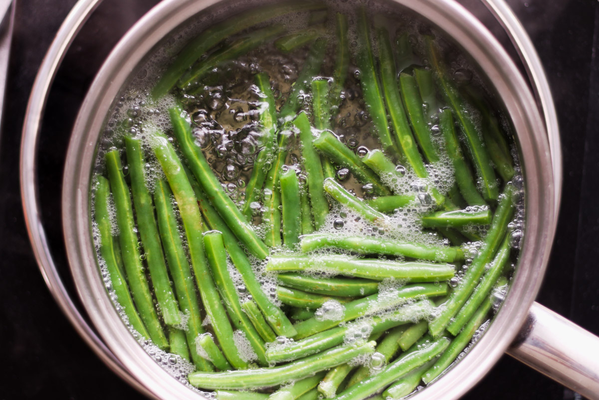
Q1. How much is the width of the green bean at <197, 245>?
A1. 8 mm

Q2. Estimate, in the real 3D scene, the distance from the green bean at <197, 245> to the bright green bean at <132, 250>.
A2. 27 mm

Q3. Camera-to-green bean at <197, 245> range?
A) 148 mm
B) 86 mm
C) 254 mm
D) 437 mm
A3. C)

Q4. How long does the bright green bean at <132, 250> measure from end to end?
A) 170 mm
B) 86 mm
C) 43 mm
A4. B)

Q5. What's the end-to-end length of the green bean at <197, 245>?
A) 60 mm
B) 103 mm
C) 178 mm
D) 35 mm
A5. B)

